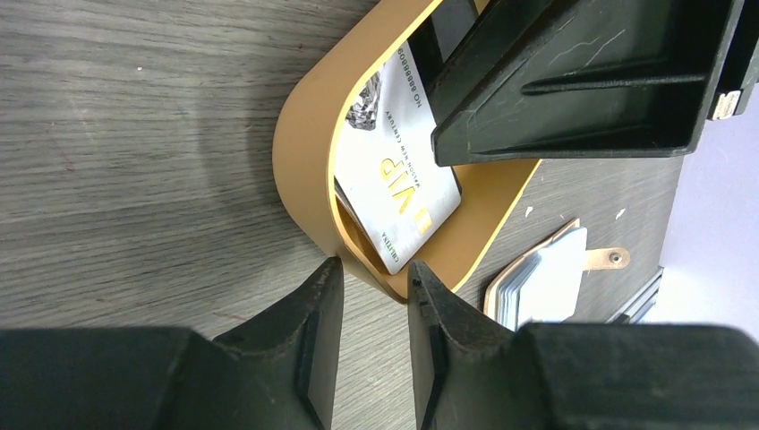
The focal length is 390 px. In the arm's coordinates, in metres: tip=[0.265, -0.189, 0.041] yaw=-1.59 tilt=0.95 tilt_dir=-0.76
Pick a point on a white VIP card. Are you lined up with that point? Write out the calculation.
White VIP card: pixel (399, 194)
Going straight down, the gripper lands at: (329, 247)
Offset right in the image ≈ 0.023 m
Offset up in the image ≈ 0.023 m
Image right, in the arm's axes = (cos(yaw), sin(yaw)) = (cos(-1.59), sin(-1.59)) = (-0.019, -1.000)
Image up, in the arm's axes = (-sin(yaw), cos(yaw)) = (1.000, -0.019)
Move = offset right × image right + offset up × image up = 0.023 × (-0.019, -1.000) + 0.023 × (1.000, -0.019) = (0.023, -0.023) m
New position = tip + move = (0.265, -0.189) + (0.023, -0.023) = (0.288, -0.212) m
Length of the move = √(0.023² + (-0.023)²) = 0.033 m
Lined up (within 0.02 m)? 0.033 ≥ 0.02, so no
